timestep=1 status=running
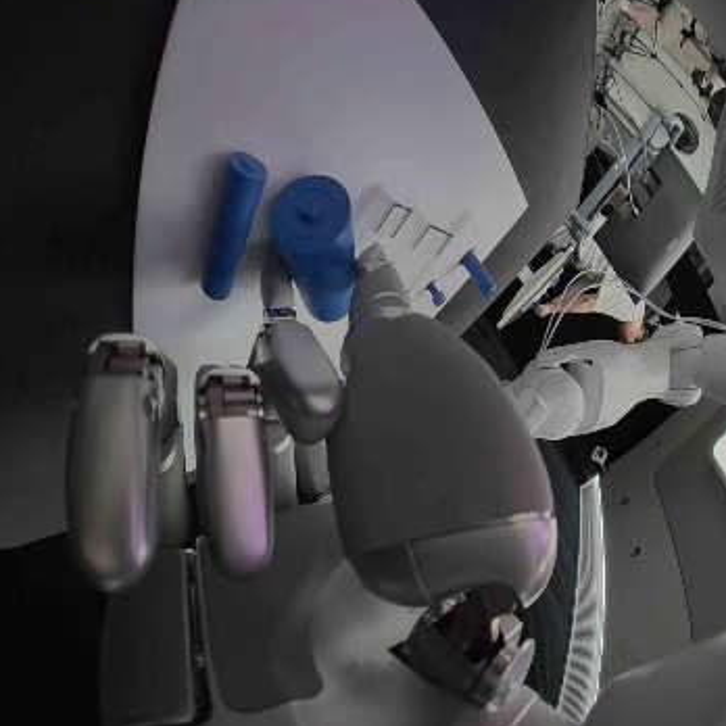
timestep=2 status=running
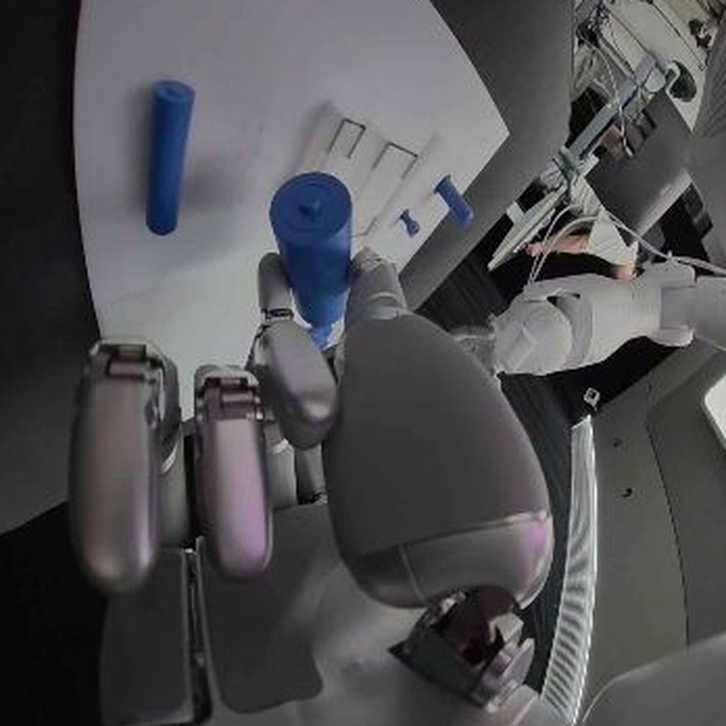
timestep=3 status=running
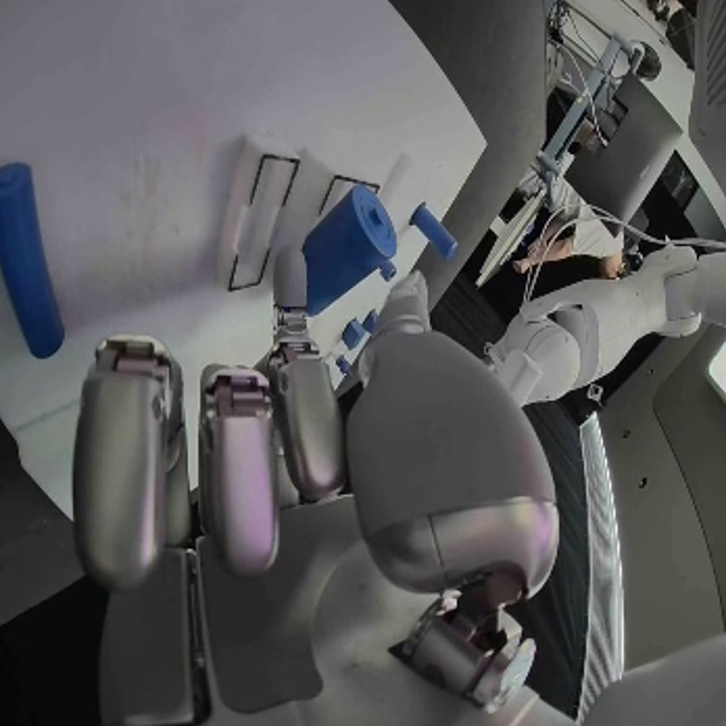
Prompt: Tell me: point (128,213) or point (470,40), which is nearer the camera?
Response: point (128,213)

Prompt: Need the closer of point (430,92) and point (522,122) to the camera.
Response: point (430,92)

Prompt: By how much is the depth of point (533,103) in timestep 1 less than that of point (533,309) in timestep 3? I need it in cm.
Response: 18.9 centimetres

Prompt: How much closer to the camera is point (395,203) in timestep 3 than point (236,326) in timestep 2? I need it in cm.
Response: 3.1 centimetres

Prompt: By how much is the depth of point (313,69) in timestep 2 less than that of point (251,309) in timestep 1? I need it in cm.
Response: 5.6 centimetres

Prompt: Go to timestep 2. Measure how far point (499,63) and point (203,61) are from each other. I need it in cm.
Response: 23.4 centimetres

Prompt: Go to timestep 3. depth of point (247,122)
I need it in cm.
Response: 8.2 centimetres

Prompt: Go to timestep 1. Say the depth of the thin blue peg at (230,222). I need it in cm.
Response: 8.6 centimetres

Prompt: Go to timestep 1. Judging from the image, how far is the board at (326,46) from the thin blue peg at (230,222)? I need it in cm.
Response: 6.1 centimetres

